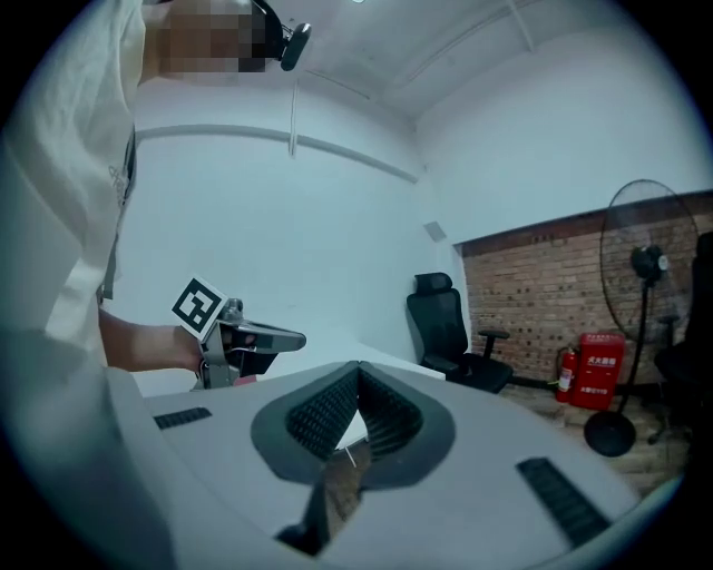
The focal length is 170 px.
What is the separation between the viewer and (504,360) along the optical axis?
1.185 m

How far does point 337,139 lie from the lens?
3.261 ft

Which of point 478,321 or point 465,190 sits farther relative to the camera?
point 478,321

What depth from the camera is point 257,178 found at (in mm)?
761

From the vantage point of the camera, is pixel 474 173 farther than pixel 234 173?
Yes

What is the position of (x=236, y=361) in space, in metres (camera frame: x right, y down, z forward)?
(-0.184, 0.121, 0.211)

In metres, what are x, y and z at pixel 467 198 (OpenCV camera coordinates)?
(0.993, -0.756, 1.276)

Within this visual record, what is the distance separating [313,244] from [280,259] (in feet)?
0.675

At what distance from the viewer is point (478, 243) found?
1.384m

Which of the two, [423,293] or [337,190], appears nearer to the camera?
[337,190]

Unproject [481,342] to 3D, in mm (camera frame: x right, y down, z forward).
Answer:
(1219, 591, 1384)

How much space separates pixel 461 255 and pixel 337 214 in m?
1.302

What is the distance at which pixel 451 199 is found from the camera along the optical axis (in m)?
1.400

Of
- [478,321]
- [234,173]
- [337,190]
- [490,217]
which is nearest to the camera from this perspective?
[234,173]

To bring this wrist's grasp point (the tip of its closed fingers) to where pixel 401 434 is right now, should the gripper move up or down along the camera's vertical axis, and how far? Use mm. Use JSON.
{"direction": "down", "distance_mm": 19}

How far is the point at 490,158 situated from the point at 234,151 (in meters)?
1.889

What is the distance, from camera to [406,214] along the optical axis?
4.503ft

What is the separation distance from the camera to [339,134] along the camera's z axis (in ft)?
3.310

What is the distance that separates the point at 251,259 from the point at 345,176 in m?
0.842

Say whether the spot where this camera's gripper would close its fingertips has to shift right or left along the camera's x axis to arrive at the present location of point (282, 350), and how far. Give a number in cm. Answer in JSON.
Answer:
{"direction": "left", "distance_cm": 10.6}

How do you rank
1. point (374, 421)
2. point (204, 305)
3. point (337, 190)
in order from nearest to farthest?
point (374, 421) → point (204, 305) → point (337, 190)

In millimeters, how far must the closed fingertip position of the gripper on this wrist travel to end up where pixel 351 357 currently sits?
736

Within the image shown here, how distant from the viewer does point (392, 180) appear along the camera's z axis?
1.334 m

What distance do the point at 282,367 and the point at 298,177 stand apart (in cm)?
104.4

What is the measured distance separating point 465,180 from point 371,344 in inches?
63.89

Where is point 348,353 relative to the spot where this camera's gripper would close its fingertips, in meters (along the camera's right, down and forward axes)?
(-0.041, 0.315, 0.723)

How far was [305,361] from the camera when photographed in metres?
0.764
